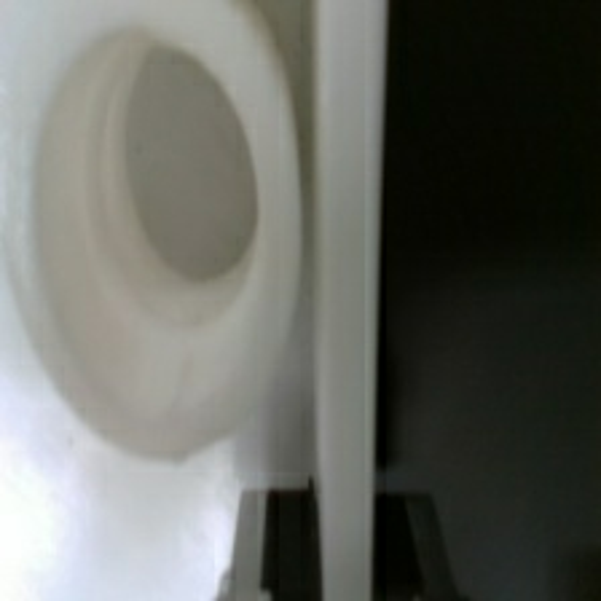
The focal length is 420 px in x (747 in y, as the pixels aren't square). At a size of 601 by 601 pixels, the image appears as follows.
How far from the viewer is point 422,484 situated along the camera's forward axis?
9.5 centimetres

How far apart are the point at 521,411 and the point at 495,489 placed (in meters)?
0.012

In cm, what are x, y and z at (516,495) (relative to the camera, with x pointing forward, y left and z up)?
(9.7, -4.8, -2.5)

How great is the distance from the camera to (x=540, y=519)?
98mm

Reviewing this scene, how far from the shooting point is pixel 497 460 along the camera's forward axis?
94 mm

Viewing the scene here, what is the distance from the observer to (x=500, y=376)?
0.090 meters

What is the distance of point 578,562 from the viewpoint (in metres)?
0.102

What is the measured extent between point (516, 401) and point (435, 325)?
0.021 meters

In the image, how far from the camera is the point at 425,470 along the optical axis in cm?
9.4

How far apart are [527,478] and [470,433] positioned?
16 mm

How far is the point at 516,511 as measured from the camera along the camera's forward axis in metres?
0.098

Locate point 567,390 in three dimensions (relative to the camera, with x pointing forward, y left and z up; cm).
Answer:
(9.1, -5.6, -1.1)

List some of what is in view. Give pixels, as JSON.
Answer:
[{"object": "thin white wall", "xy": [350, 269]}]

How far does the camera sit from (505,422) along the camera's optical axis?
0.092 meters
